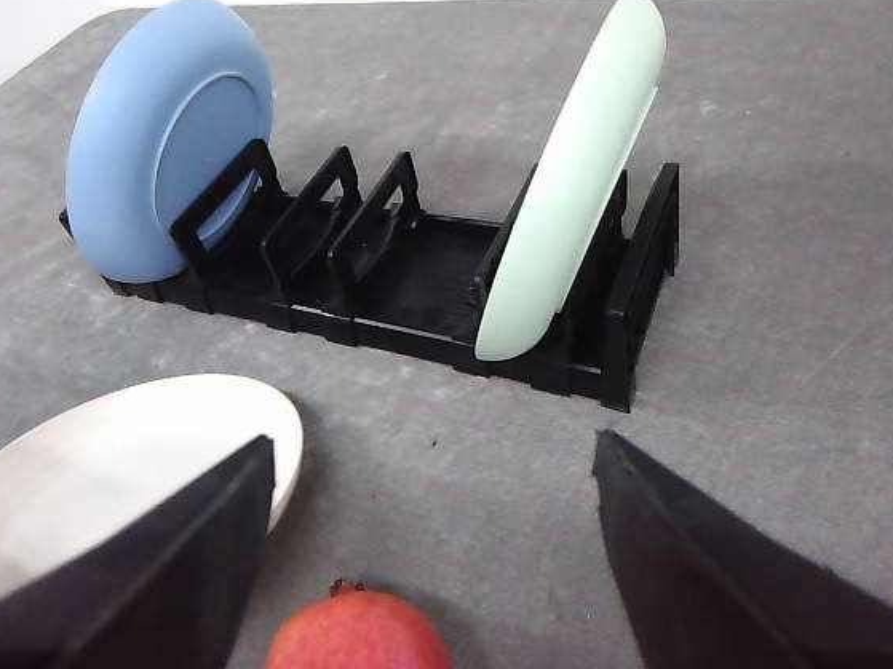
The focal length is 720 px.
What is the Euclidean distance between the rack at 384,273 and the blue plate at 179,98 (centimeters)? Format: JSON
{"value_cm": 17}
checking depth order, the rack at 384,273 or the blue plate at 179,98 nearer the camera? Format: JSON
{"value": "blue plate"}
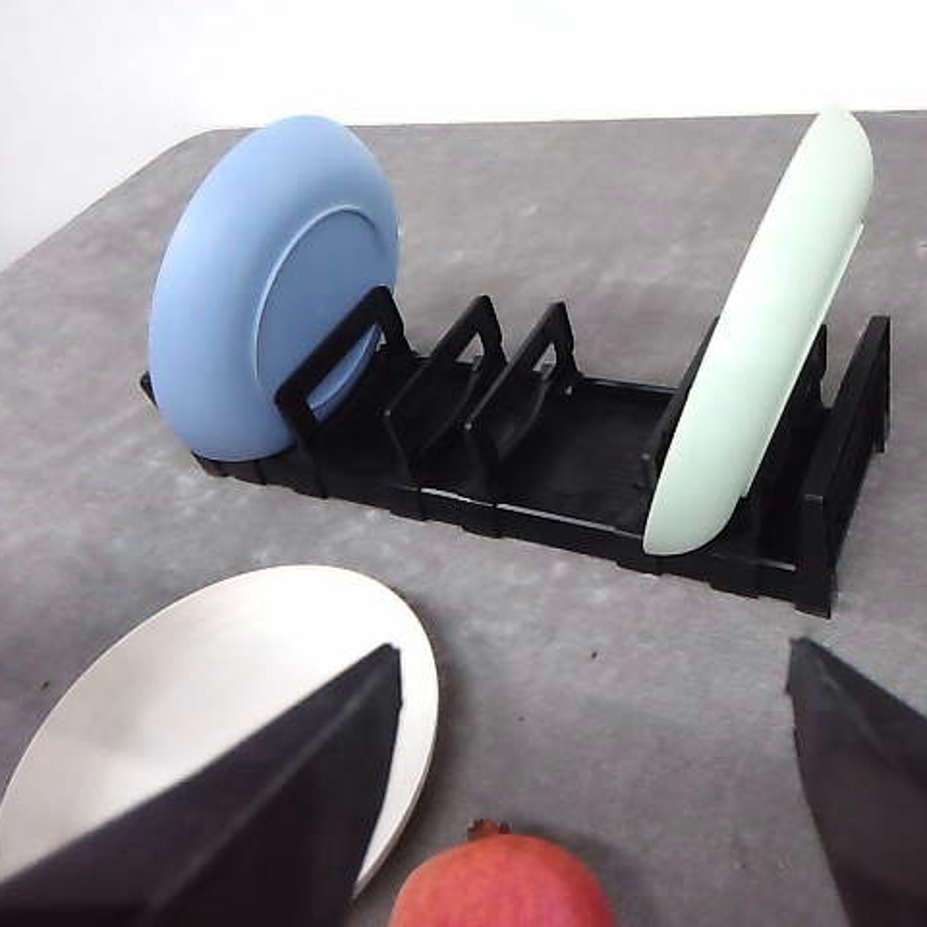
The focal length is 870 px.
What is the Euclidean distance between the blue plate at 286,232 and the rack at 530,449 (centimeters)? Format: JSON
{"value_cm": 17}
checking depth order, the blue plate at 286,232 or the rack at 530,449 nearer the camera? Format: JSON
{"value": "blue plate"}
